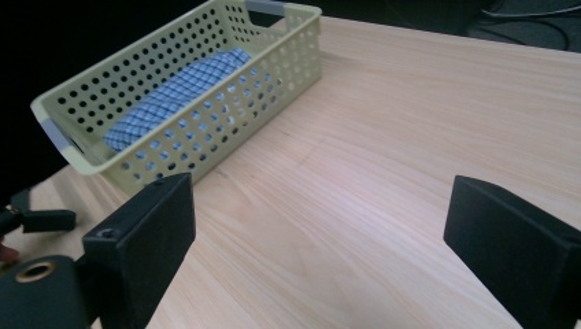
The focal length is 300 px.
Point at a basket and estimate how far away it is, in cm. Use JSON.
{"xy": [226, 124], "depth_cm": 31.1}
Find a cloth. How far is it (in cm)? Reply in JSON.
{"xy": [178, 92], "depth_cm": 36.3}
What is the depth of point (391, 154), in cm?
28.5
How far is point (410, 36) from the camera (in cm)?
41.7
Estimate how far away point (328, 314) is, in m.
0.21
